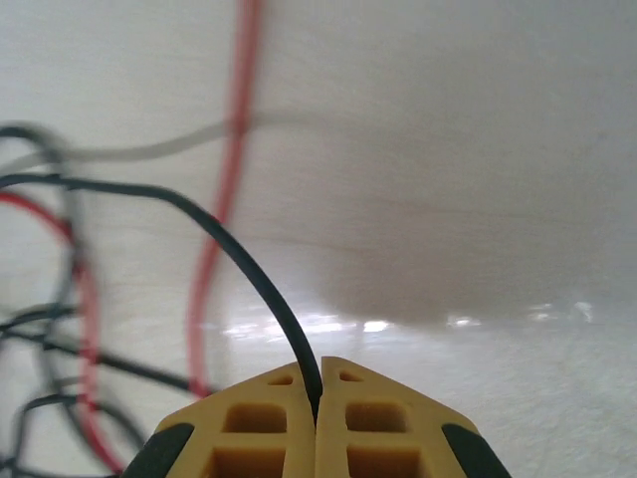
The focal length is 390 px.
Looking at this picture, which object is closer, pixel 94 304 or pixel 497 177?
pixel 497 177

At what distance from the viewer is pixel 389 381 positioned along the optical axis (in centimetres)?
8.0

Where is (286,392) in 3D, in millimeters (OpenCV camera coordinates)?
(-6, 30, 75)

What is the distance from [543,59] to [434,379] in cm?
8.4

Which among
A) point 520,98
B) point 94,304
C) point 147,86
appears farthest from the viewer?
point 94,304

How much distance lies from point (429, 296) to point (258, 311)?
5.0cm

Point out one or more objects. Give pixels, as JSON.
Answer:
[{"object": "black cable", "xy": [259, 279]}]

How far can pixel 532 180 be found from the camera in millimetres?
89

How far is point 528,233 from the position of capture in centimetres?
9.2

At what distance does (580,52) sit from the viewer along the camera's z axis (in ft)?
0.26

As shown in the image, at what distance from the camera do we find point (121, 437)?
0.502 feet

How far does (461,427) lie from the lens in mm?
63

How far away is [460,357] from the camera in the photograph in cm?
10.6

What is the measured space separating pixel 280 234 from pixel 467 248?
49mm

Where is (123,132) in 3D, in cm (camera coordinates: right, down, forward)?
(-5.5, -3.0, 11.2)

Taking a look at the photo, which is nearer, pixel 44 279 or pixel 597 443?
pixel 597 443

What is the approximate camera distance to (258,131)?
0.10 m
